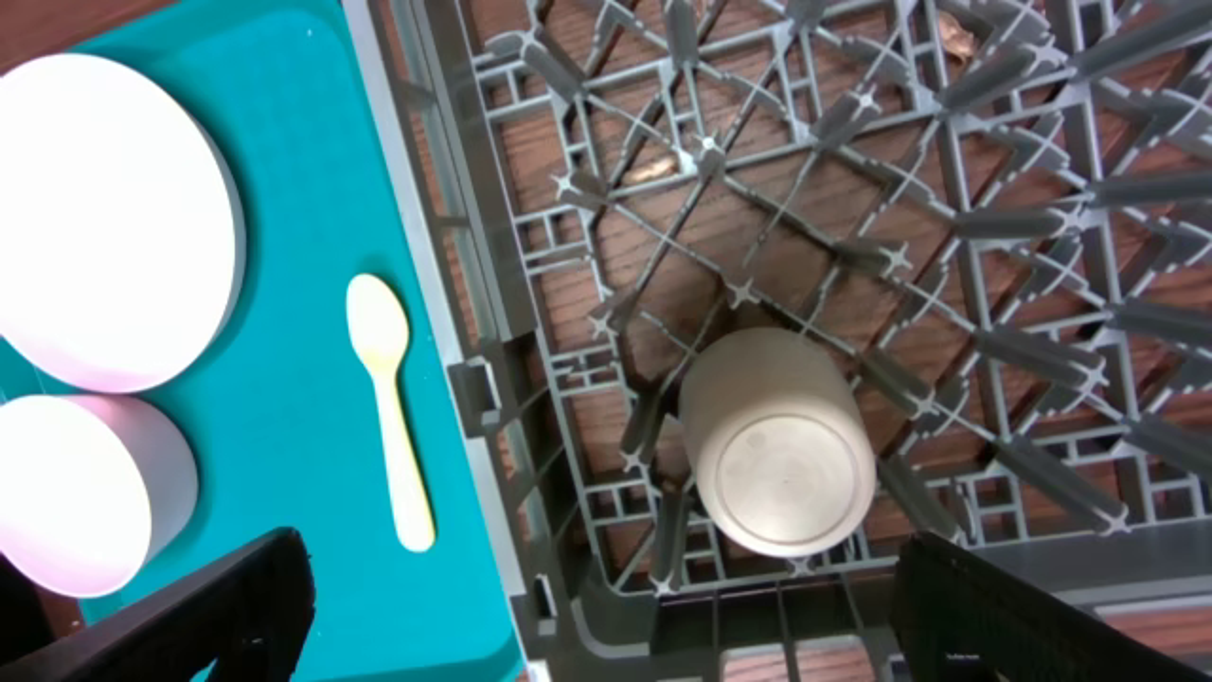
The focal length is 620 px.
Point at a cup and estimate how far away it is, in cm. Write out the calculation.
Pixel: (777, 434)
Edges: (693, 471), (858, 414)
Size in the image = sqrt((858 - 693)**2 + (471 - 414)**2) = 175 px
Physical size ~ 5.6 cm
Distance from the camera = focal length * physical size / size in the image = 620 * 5.6 / 175 = 19.8 cm
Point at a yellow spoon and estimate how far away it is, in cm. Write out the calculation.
Pixel: (372, 304)
Edges: (368, 275), (423, 550)
Size in the image = sqrt((423 - 368)**2 + (550 - 275)**2) = 280 px
Physical size ~ 15.9 cm
Distance from the camera = focal length * physical size / size in the image = 620 * 15.9 / 280 = 35.2 cm
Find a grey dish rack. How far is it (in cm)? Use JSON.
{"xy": [641, 614], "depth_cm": 30.8}
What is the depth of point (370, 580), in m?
0.37
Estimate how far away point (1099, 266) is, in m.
0.27
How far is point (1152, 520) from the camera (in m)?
0.27
